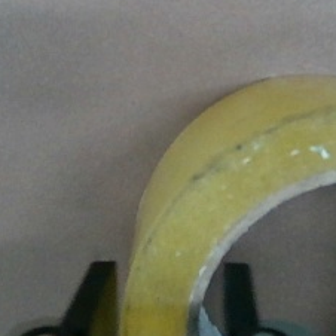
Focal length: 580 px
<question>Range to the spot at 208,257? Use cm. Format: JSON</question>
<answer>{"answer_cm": 13.2}</answer>
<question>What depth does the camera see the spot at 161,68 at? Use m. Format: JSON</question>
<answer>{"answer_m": 0.163}</answer>
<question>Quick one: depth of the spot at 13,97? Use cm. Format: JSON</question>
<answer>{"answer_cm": 16.6}</answer>
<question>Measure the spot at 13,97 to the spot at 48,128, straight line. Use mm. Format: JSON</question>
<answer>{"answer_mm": 13}</answer>
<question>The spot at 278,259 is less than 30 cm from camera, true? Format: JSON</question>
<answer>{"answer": true}</answer>
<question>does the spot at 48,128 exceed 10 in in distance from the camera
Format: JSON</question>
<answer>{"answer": false}</answer>
